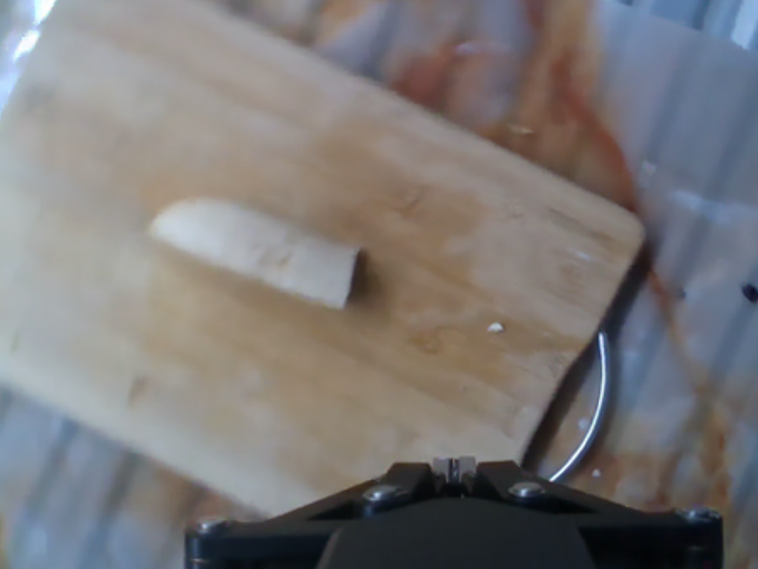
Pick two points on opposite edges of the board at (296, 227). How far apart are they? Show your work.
Real span ≈ 22.9 cm
Edges: (177, 469), (368, 84)
Span in pixels = √((368 − 177)² + (469 − 84)²) = 430 px
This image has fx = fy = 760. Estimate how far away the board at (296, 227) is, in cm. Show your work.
Distance = focal length × real span ÷ span in pixels = 760 × 22.9 ÷ 430 = 40.5 cm
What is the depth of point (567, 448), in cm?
42.0
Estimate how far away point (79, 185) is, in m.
0.403
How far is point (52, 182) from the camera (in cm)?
40.3
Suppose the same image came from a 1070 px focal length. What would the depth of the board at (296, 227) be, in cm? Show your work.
Distance = focal length × real span ÷ span in pixels = 1070 × 22.9 ÷ 430 = 57.0 cm
